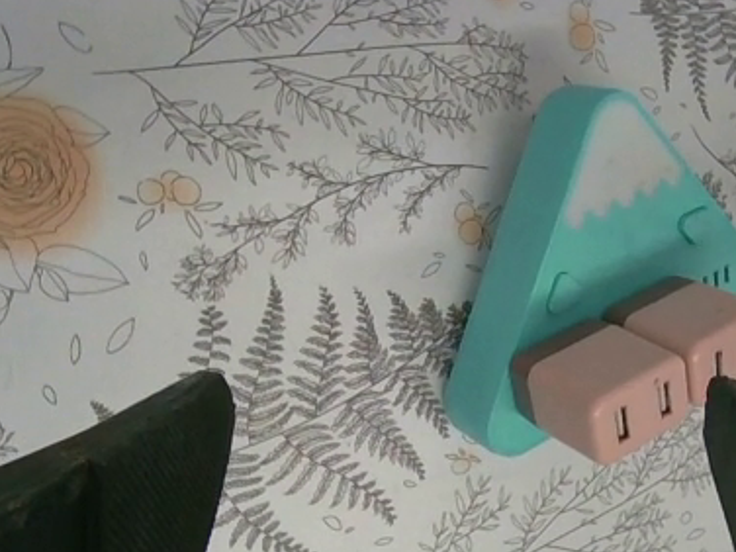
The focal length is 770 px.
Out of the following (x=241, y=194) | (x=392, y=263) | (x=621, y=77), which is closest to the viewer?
(x=241, y=194)

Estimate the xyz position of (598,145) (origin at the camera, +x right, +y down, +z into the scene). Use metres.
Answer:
(0.079, -0.044, 0.255)

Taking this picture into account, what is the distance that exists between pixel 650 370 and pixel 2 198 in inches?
7.88

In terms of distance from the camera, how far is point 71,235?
24.4 cm

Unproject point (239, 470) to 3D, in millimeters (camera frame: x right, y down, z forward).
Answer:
(-43, 66, 266)

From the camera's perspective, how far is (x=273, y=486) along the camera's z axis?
10.62 inches

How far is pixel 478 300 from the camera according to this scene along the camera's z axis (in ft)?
0.898

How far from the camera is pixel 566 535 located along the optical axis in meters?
0.317

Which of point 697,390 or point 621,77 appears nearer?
point 697,390

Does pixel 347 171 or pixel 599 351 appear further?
pixel 347 171

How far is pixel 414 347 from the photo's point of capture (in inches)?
11.30

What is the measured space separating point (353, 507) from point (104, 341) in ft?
0.344

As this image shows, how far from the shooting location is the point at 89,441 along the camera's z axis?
0.110 meters

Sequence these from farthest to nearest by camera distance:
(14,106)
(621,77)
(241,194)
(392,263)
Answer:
1. (621,77)
2. (392,263)
3. (241,194)
4. (14,106)

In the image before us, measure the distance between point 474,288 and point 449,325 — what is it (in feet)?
0.058

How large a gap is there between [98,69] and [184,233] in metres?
0.055

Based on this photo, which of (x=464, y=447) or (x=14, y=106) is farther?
(x=464, y=447)

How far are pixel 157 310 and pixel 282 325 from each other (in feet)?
0.135

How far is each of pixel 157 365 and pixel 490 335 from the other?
4.35 inches

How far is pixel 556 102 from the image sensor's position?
0.263 meters

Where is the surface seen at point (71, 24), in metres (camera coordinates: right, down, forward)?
(-0.088, -0.075, 0.242)

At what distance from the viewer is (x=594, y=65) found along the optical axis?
0.312 metres

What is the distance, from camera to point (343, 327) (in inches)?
10.89
